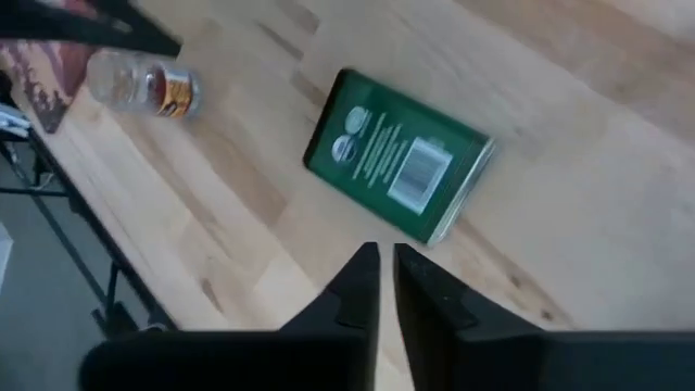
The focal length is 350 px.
width of the dark green square tin @ (392, 151) (cm)? Roughly is fine. Answer in a sentence.
=> The real width of the dark green square tin @ (392, 151) is roughly 5cm.
I want to know how far the dark green square tin @ (392, 151) is from the camera. [cm] Roughly is fine. Answer in a sentence.
=> In this image, the depth of the dark green square tin @ (392, 151) is roughly 16cm.
What would a ruler say the dark green square tin @ (392, 151) is, lengthwise (cm)? Roughly is fine. Answer in a sentence.
=> The actual length of the dark green square tin @ (392, 151) is close to 8cm.
